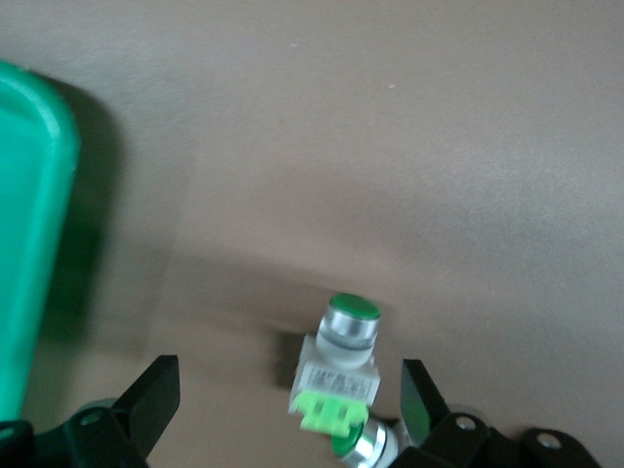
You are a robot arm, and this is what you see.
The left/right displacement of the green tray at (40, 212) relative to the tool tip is 0.103m left.
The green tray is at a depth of 0.155m.
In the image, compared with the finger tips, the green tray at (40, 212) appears higher.
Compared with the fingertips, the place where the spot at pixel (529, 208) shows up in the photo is higher.
